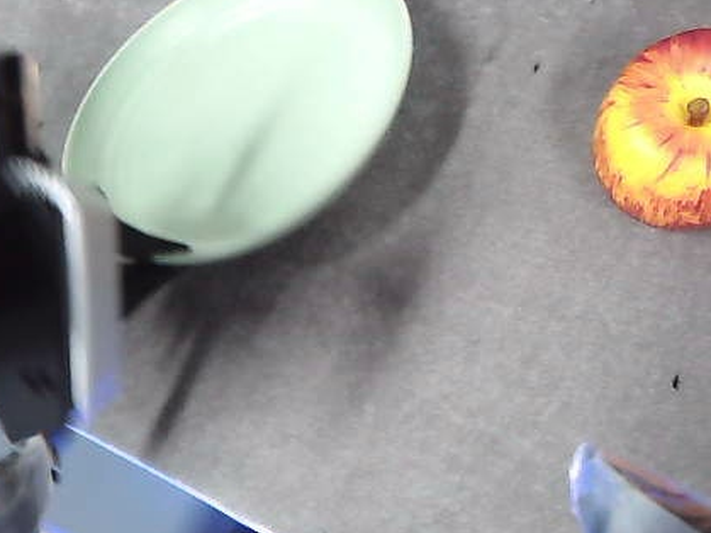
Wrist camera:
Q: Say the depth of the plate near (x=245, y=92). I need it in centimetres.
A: approx. 43.1 centimetres
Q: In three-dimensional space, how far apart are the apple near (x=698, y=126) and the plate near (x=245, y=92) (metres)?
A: approx. 0.239 metres
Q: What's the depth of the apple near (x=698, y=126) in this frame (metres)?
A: approx. 0.286 metres
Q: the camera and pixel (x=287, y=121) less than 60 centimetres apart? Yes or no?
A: yes
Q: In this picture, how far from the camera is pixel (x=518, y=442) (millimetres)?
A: approx. 320 millimetres
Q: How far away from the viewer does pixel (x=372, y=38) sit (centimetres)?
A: approx. 39.8 centimetres
